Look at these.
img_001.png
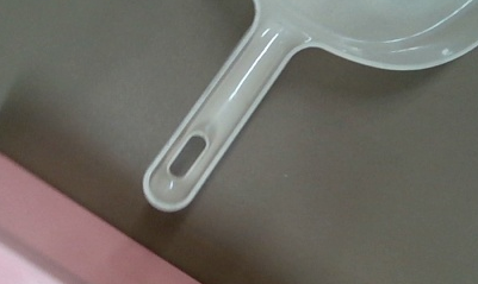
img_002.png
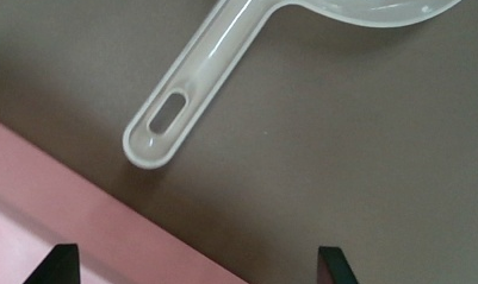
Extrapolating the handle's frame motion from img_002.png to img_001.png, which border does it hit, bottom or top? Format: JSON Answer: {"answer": "bottom"}
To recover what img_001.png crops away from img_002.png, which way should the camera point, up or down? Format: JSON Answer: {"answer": "down"}
